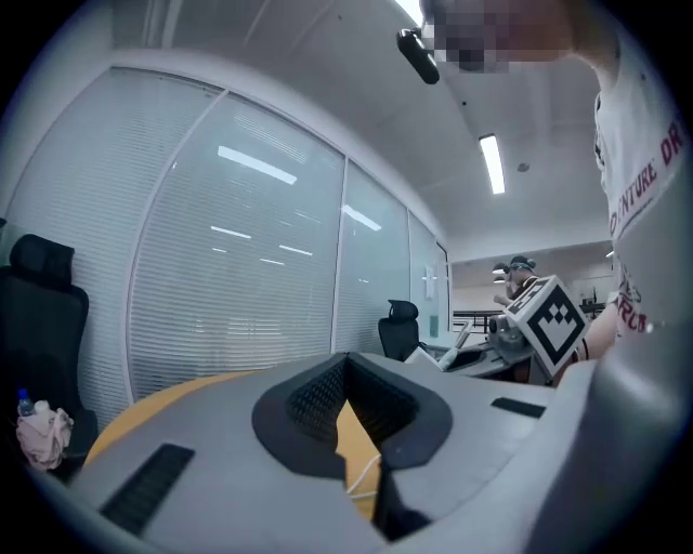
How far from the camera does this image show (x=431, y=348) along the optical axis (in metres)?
1.352

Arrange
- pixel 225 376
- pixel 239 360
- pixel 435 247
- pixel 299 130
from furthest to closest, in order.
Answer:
pixel 435 247
pixel 299 130
pixel 239 360
pixel 225 376

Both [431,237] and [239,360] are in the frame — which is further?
[431,237]

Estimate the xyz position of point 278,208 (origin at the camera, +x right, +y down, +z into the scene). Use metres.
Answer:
(-0.381, -0.378, 0.852)

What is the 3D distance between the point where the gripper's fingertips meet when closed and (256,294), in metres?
0.774

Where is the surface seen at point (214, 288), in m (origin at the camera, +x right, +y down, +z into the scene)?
(-0.585, 0.061, 0.614)

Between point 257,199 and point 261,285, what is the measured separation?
460mm

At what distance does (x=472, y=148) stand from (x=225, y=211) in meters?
3.048

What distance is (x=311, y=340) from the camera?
91.4 cm

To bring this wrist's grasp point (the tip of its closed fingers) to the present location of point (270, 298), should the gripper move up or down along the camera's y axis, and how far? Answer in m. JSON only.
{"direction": "down", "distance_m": 0.067}

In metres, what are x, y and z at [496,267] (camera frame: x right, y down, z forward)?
(3.975, -0.182, 3.410)

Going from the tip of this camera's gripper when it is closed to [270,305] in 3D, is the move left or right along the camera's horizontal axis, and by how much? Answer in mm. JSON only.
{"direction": "left", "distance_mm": 394}

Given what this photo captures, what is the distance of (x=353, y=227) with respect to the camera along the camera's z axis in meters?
1.250

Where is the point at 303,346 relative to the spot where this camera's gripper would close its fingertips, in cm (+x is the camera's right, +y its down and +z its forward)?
(-25.1, 36.3, 76.8)

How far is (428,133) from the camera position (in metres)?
1.692

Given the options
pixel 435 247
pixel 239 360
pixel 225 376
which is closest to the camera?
pixel 225 376

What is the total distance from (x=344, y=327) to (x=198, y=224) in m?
1.026

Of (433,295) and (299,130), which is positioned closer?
(299,130)

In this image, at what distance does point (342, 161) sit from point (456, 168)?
6.877 feet

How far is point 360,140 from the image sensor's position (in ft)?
4.831

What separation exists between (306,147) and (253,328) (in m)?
1.249

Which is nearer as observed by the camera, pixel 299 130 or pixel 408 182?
pixel 299 130

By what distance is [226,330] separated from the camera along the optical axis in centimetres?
62.8

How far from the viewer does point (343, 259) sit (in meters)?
1.145

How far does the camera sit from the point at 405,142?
6.164 ft

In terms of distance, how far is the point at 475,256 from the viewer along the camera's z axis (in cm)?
308.2

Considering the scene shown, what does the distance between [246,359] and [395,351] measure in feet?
3.016
